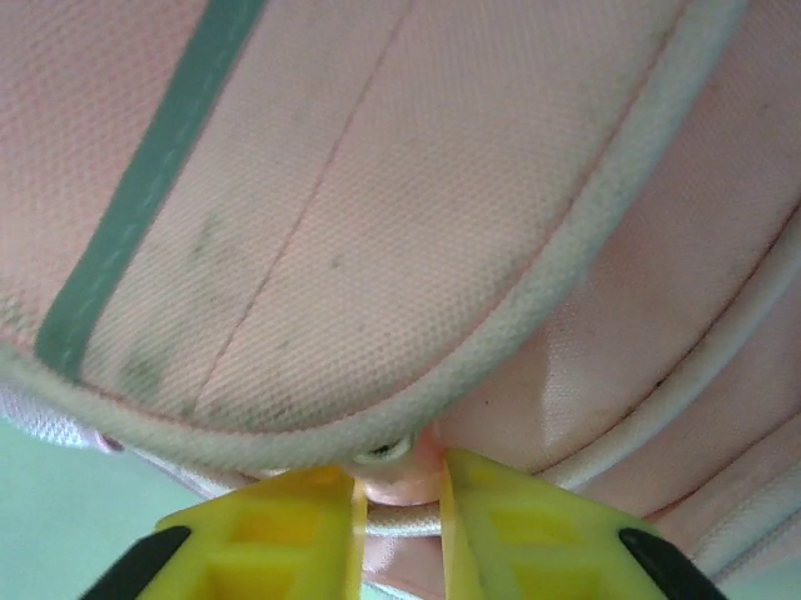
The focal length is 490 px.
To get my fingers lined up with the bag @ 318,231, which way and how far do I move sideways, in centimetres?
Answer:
left by 1.2 centimetres
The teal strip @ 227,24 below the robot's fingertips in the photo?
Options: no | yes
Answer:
no
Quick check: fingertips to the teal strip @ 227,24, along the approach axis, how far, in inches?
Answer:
0.5 inches
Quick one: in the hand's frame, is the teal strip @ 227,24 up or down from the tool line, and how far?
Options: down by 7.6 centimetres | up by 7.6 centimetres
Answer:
up by 7.6 centimetres
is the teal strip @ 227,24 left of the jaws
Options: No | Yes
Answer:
Yes
